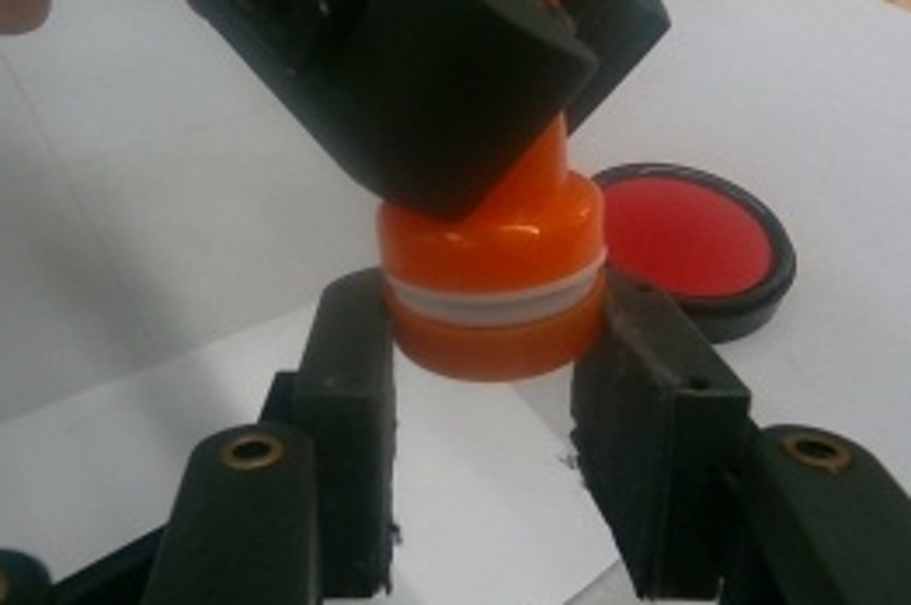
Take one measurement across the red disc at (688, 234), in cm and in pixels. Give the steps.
Actual size ≈ 6.7 cm
Edge pixels: (607, 172), (778, 303)
Size in pixels = √((778 - 607)² + (303 - 172)²) = 215 px
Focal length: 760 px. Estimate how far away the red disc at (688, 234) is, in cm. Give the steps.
Distance = focal length × actual size / size in pixels = 760 × 6.7 / 215 = 23.7 cm
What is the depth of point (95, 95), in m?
0.288
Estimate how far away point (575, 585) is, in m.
0.159
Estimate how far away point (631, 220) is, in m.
0.228
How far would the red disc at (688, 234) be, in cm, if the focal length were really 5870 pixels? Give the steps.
Distance = focal length × actual size / size in pixels = 5870 × 6.7 / 215 = 182.9 cm
